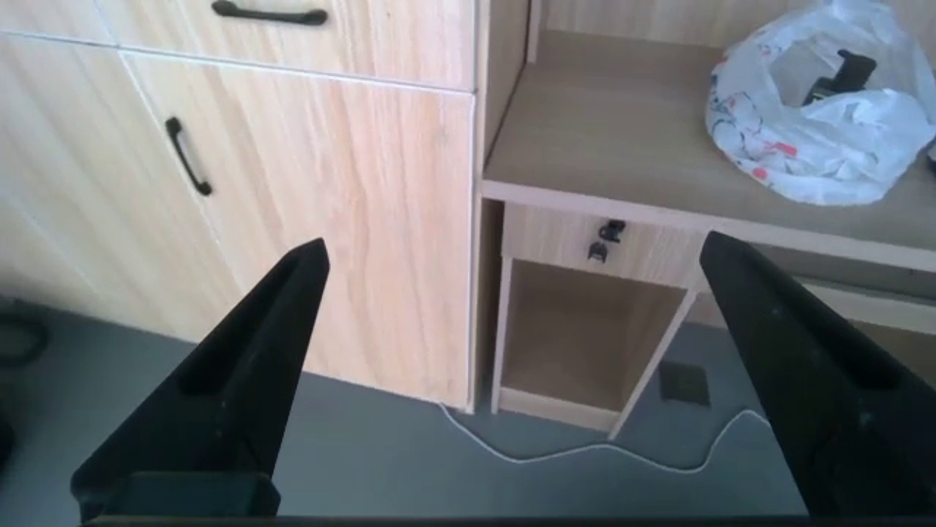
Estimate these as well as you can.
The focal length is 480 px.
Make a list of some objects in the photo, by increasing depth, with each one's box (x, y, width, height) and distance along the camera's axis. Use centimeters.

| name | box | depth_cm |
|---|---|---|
| light wooden cabinet | [98, 0, 376, 91] | 47.6 |
| white plastic bag | [706, 0, 230, 205] | 50.8 |
| light wooden cabinet | [481, 0, 455, 436] | 59.1 |
| light wooden cabinet | [127, 54, 345, 351] | 61.2 |
| light wooden cabinet | [0, 37, 240, 303] | 72.3 |

